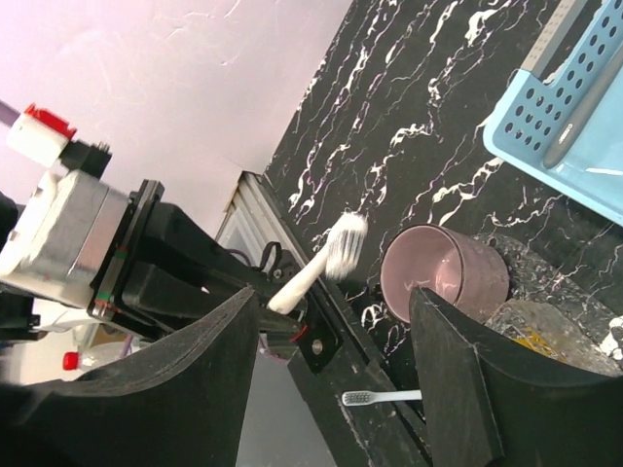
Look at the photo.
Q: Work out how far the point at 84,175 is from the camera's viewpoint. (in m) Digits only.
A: 0.177
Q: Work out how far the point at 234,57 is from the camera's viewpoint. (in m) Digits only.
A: 0.683
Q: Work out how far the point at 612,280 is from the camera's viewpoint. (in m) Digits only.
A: 0.313
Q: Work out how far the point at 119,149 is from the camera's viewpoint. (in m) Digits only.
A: 0.703
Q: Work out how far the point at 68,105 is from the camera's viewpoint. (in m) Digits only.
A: 0.637
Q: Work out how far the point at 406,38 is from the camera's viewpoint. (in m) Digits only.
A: 0.543
